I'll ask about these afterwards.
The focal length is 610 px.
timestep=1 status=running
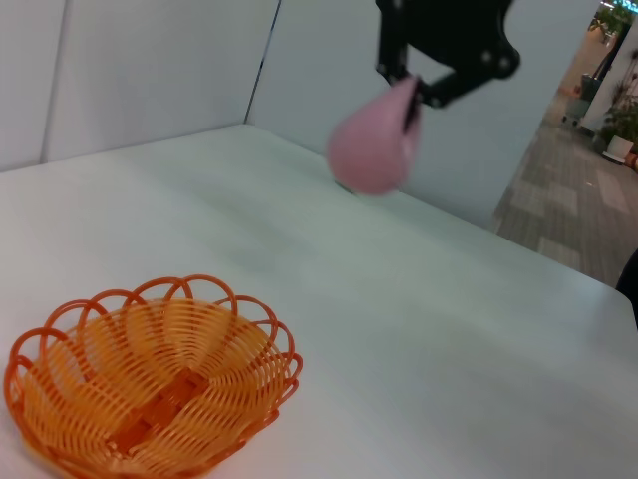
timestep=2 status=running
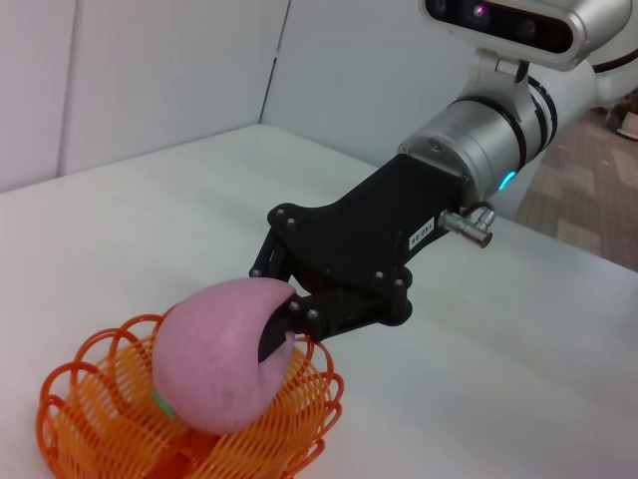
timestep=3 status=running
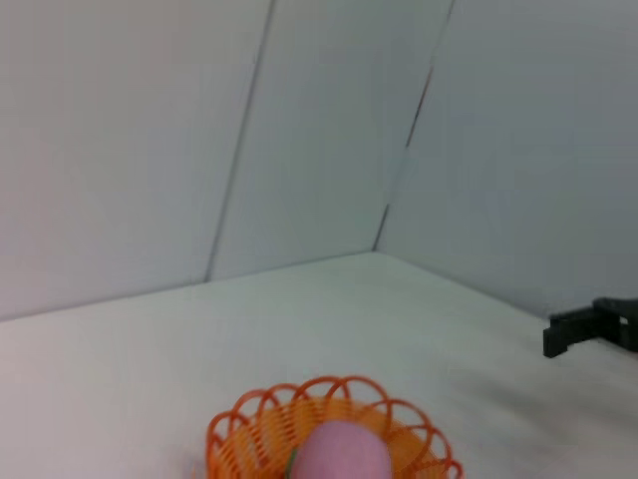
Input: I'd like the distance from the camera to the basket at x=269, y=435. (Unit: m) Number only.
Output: 0.360
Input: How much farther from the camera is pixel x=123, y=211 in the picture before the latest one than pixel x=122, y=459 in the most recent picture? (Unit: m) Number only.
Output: 0.186
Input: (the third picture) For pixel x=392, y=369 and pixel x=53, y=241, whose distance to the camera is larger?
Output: pixel x=392, y=369
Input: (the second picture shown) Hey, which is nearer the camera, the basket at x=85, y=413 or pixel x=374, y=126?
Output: basket at x=85, y=413
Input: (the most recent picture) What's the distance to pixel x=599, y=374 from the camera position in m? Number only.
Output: 0.698
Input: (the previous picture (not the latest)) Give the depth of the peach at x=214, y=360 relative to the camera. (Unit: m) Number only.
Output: 0.225
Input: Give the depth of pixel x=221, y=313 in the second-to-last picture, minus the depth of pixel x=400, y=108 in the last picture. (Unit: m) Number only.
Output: -0.639
